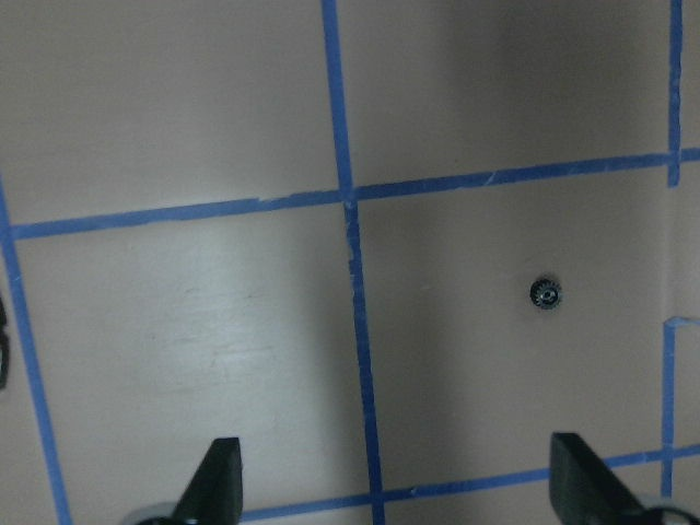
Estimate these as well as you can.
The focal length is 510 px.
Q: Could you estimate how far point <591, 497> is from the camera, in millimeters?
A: Approximately 120 millimeters.
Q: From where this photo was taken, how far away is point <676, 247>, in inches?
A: It's about 14.2 inches away.
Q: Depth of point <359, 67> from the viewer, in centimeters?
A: Roughly 32.5 centimeters.
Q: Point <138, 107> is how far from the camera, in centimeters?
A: Estimated at 32.0 centimeters.
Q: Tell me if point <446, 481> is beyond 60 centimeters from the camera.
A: No.
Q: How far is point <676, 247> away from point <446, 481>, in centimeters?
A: My estimate is 23.8 centimeters.
